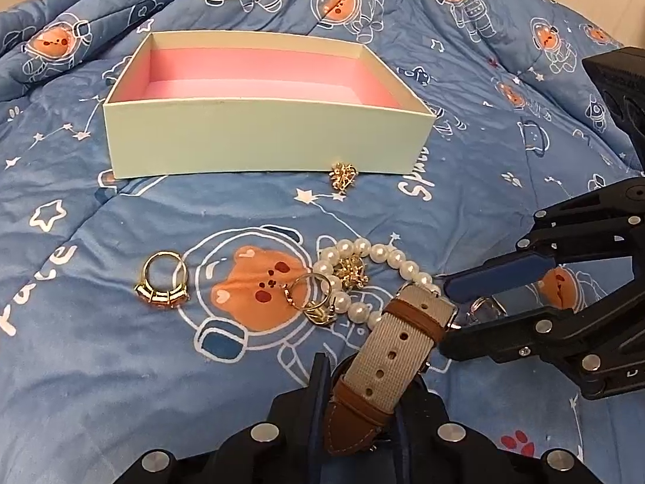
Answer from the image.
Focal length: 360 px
Taking the charm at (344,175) as the starting point, is the wristwatch up or down in the frame?
=> Down.
Seen from the camera, does the wristwatch appear farther or closer than the charm?
=> Closer.
